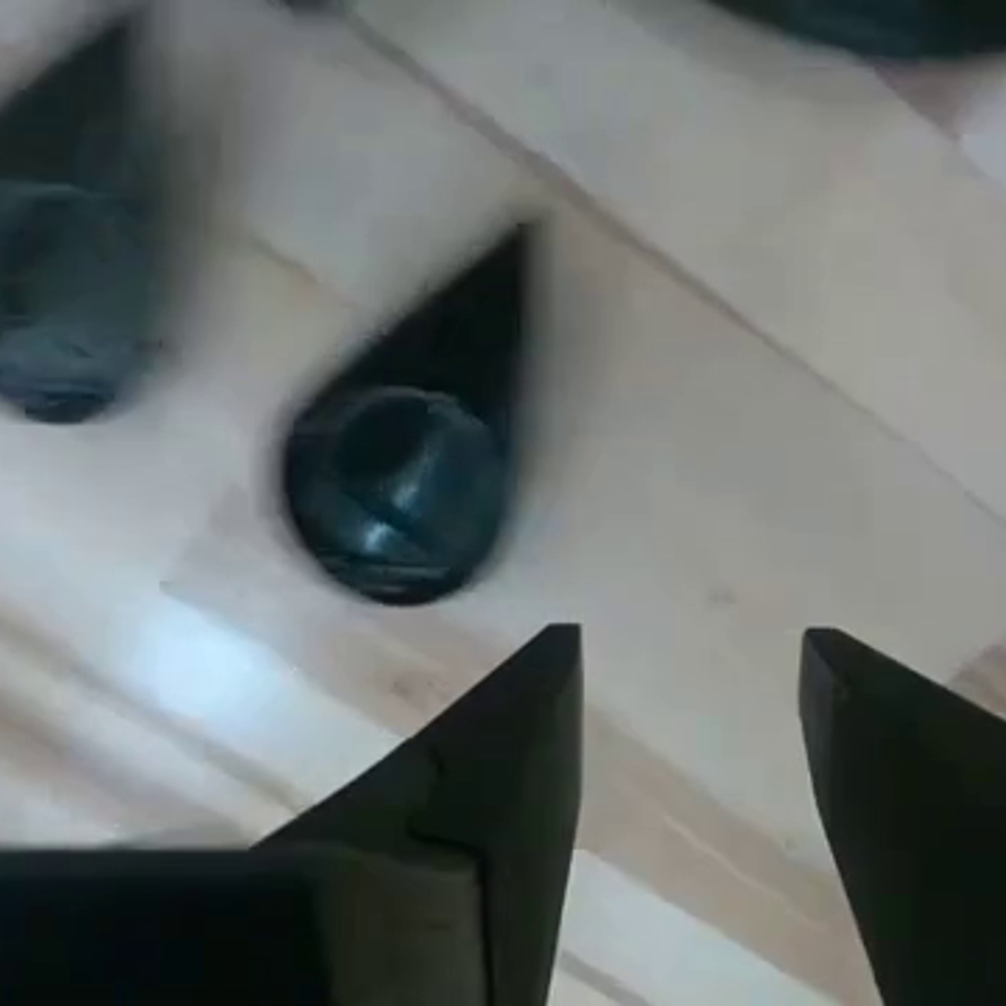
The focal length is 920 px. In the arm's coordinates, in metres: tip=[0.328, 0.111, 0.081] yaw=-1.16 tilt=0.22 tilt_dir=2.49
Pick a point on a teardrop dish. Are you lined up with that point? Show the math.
Teardrop dish: pixel (406, 465)
Going straight down, the gripper lands at: (739, 423)
Error right in the picture ≈ -0.064 m
Error up in the picture ≈ -0.009 m
Picture right, in the arm's axes = (cos(yaw), sin(yaw)) = (cos(-1.16), sin(-1.16)) = (0.399, -0.917)
Picture up, in the arm's axes = (-sin(yaw), cos(yaw)) = (0.917, 0.399)
Move = error right × picture right + error up × picture up = -0.064 × (0.399, -0.917) + (-0.009) × (0.917, 0.399) = (-0.034, 0.055) m
Target = tip + move = (0.328, 0.111) + (-0.034, 0.055) = (0.294, 0.166) m
Distance to move = √((-0.034)² + 0.055²) = 0.065 m
Lined up (within 0.02 m)? 0.065 ≥ 0.02, so no
